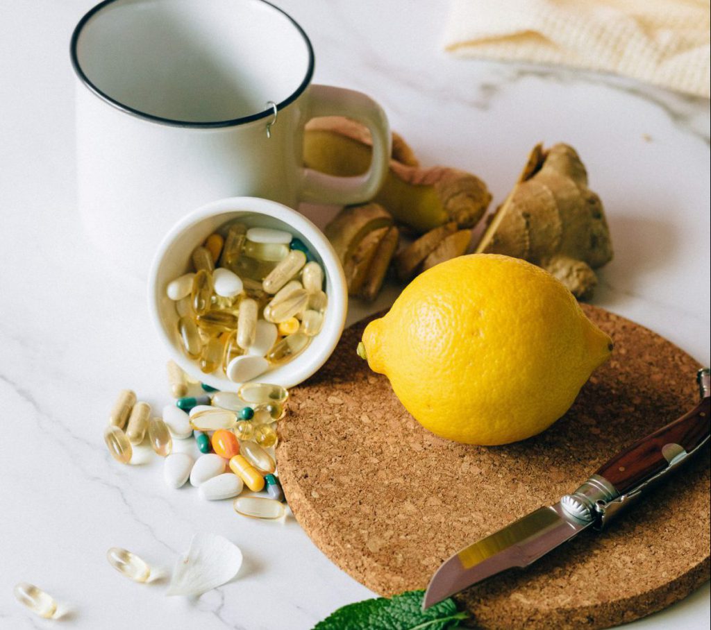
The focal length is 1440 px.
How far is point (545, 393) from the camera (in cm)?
53.0
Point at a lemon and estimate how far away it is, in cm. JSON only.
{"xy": [484, 350], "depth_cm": 52.0}
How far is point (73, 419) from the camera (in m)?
0.559
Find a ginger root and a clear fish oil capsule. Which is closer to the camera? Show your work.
Ginger root: pixel (402, 179), depth: about 64.0 cm
Clear fish oil capsule: pixel (259, 508), depth: about 54.0 cm
Compare the depths: 54.0 < 64.0
Closer: clear fish oil capsule
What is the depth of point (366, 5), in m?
0.798
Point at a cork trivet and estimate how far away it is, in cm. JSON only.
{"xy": [482, 490], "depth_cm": 54.9}
